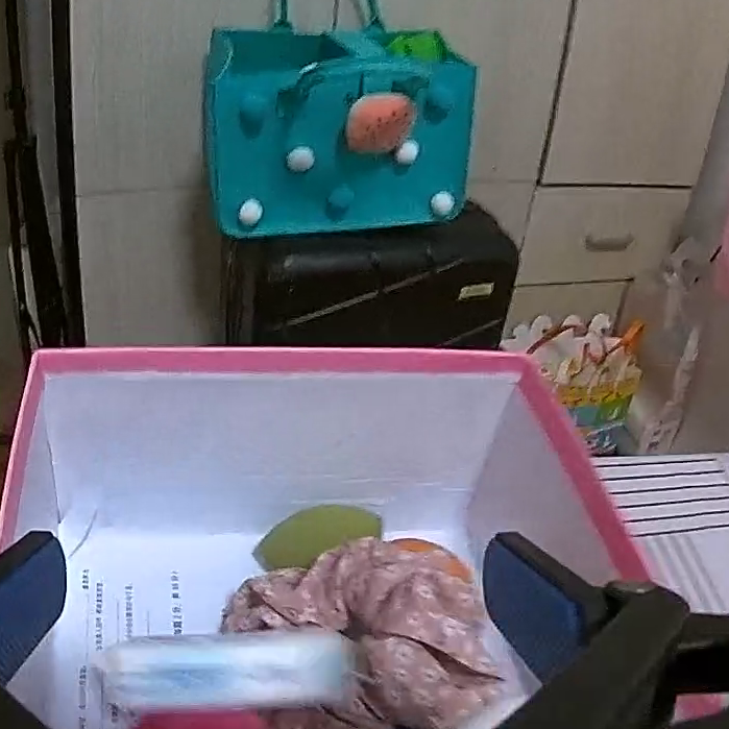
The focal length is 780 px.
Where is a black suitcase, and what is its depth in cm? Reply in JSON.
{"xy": [434, 285], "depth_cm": 88.7}
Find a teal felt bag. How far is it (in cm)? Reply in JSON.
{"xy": [347, 129], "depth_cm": 76.2}
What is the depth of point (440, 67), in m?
0.760
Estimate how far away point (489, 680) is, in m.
0.231
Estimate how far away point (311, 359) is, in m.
0.297
